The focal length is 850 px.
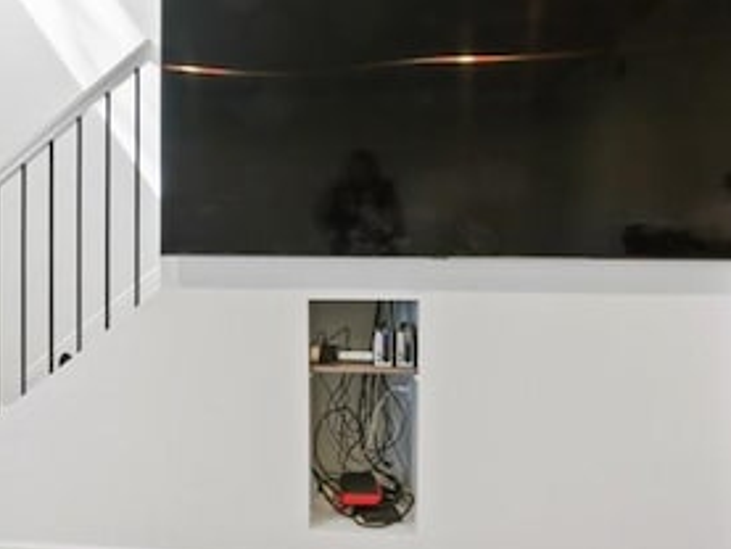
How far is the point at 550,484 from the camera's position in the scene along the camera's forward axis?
2878 millimetres

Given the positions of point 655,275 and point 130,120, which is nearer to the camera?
point 655,275

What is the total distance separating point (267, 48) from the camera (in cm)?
274

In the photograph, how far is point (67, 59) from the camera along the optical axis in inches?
148

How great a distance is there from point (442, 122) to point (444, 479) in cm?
114

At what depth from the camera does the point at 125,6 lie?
3.75 m

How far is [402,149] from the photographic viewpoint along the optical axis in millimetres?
2754

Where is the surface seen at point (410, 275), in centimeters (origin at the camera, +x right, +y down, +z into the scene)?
(13, 0, 285)

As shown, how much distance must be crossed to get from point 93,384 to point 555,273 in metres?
1.56

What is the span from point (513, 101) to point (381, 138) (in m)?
0.42

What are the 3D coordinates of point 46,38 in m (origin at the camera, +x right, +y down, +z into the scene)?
(-1.49, -1.11, 3.76)

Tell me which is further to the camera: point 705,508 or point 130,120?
point 130,120

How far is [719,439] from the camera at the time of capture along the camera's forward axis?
2.89 m

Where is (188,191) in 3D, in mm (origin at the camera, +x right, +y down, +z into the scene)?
(-594, -279, 2786)

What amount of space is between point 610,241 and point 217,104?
4.30 ft

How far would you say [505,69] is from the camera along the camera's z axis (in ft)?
8.98

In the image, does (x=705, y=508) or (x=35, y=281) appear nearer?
(x=705, y=508)

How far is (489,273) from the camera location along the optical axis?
2842 mm

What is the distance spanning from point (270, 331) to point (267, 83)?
2.67ft

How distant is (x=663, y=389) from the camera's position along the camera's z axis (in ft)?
9.43

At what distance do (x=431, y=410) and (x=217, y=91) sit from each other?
1.25 metres
